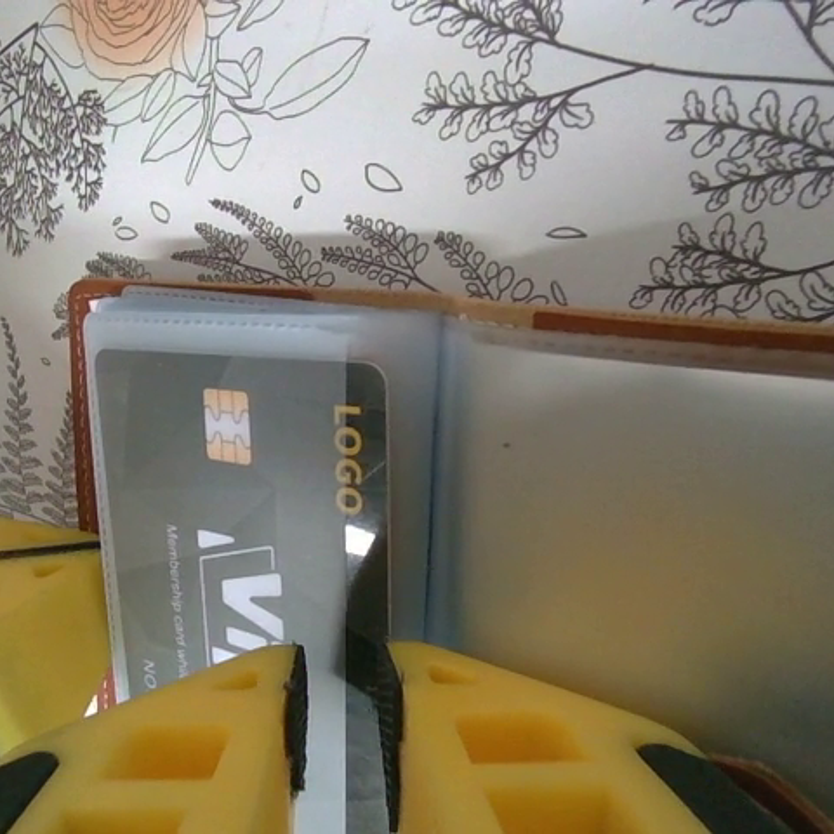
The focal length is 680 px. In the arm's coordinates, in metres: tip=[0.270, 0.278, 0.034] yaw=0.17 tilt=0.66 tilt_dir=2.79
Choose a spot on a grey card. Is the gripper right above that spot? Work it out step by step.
Grey card: pixel (235, 504)
Where the gripper would land: (354, 666)
Error right in the picture ≈ -0.019 m
Error up in the picture ≈ 0.021 m
Picture right, in the arm's axes = (cos(yaw), sin(yaw)) = (cos(0.17), sin(0.17)) = (0.986, 0.169)
Picture up, in the arm's axes = (-sin(yaw), cos(yaw)) = (-0.169, 0.986)
Move = error right * picture right + error up * picture up = -0.019 * (0.986, 0.169) + 0.021 * (-0.169, 0.986) = (-0.022, 0.017) m
Target = tip + move = (0.270, 0.278) + (-0.022, 0.017) = (0.248, 0.295) m
Length of the move = sqrt((-0.022)^2 + 0.017^2) = 0.028 m
Lined up (within 0.02 m)? 0.028 >= 0.02, so no
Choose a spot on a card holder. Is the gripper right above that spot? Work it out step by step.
Card holder: pixel (643, 522)
Where the gripper would land: (354, 666)
Error right in the picture ≈ 0.038 m
Error up in the picture ≈ 0.027 m
Picture right, in the arm's axes = (cos(yaw), sin(yaw)) = (cos(0.17), sin(0.17)) = (0.986, 0.169)
Picture up, in the arm's axes = (-sin(yaw), cos(yaw)) = (-0.169, 0.986)
Move = error right * picture right + error up * picture up = 0.038 * (0.986, 0.169) + 0.027 * (-0.169, 0.986) = (0.033, 0.033) m
Target = tip + move = (0.270, 0.278) + (0.033, 0.033) = (0.303, 0.311) m
Length of the move = sqrt(0.033^2 + 0.033^2) = 0.047 m
Lined up (within 0.02 m)? 0.047 >= 0.02, so no
